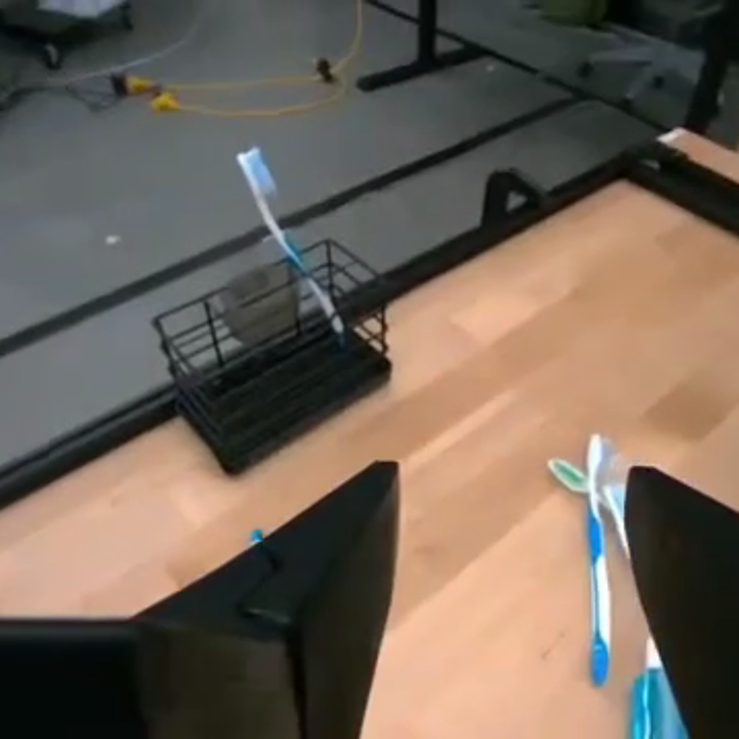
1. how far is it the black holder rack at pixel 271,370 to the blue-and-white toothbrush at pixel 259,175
around 0.152 meters
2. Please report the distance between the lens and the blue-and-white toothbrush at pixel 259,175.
around 0.448 meters
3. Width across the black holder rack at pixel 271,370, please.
around 0.124 meters
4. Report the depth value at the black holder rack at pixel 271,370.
around 0.524 meters
